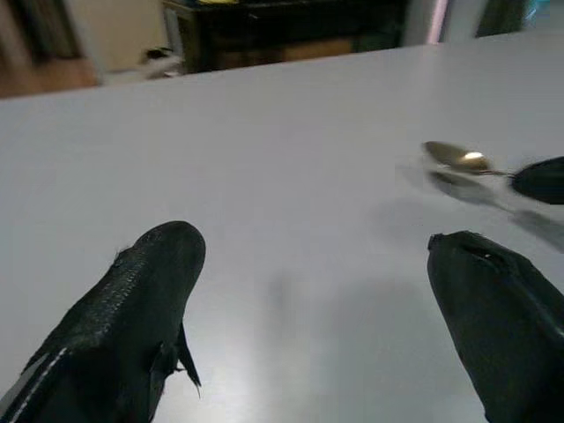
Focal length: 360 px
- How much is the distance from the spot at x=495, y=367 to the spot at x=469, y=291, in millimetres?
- 17 mm
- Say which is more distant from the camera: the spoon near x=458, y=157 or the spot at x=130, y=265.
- The spoon near x=458, y=157
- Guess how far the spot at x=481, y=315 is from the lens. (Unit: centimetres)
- 7.9 cm
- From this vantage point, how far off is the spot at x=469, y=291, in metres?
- 0.083 m
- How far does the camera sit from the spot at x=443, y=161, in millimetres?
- 322 mm
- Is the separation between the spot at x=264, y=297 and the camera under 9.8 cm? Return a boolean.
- False
